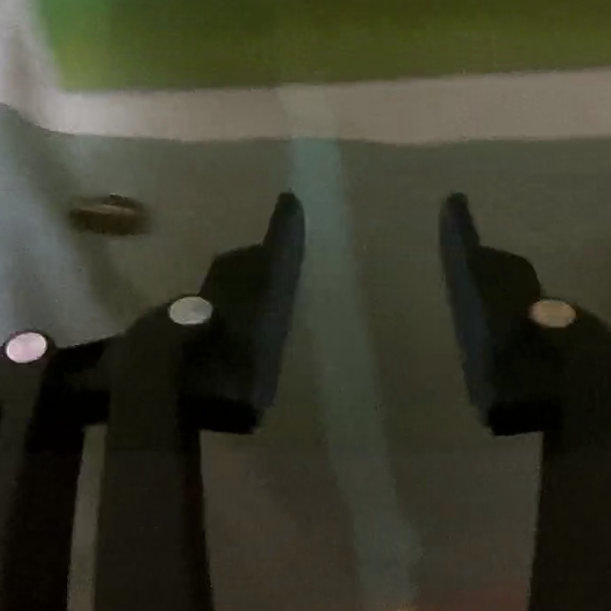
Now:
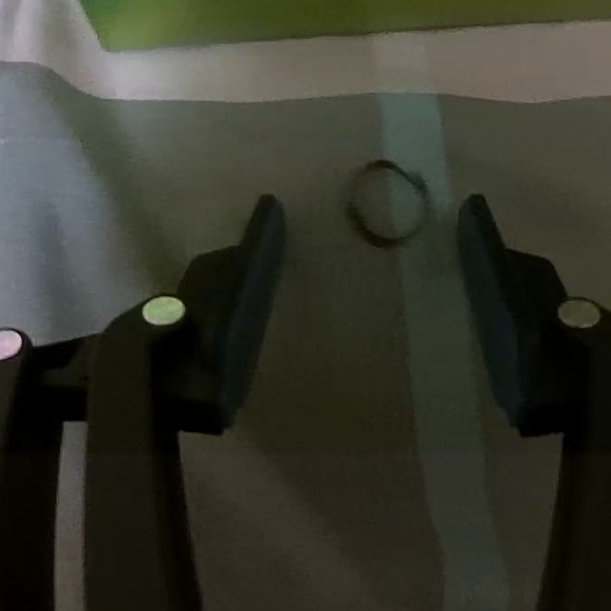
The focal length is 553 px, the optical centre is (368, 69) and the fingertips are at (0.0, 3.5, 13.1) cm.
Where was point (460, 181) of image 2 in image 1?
[356, 212]
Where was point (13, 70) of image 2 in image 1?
out of view
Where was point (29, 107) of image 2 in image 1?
out of view
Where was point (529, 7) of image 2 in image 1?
[419, 64]
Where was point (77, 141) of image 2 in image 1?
[39, 170]
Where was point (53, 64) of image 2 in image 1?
[16, 103]
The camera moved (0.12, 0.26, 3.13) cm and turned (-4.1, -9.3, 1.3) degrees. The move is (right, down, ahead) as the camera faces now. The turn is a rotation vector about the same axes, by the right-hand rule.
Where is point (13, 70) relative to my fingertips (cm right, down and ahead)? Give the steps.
Same point in image 1: out of view, so can't triangulate
Depth ≈ 12.8 cm
Right of the camera ≈ -9.7 cm
Down from the camera ≈ 0.0 cm
From the fingertips = (right, down, depth) - fingertips = (-9.7, 0.0, 12.8) - (0.0, 3.5, 13.1) = (-9.7, -3.5, -0.3) cm
Between the fingers? no
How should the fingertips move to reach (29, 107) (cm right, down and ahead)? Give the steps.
Same point in image 1: out of view, so can't triangulate
Depth ≈ 12.4 cm
Right of the camera ≈ -8.8 cm
Down from the camera ≈ 1.0 cm
From the fingertips = (right, down, depth) - fingertips = (-8.8, 1.0, 12.4) - (0.0, 3.5, 13.1) = (-8.8, -2.5, -0.7) cm
Between the fingers? no
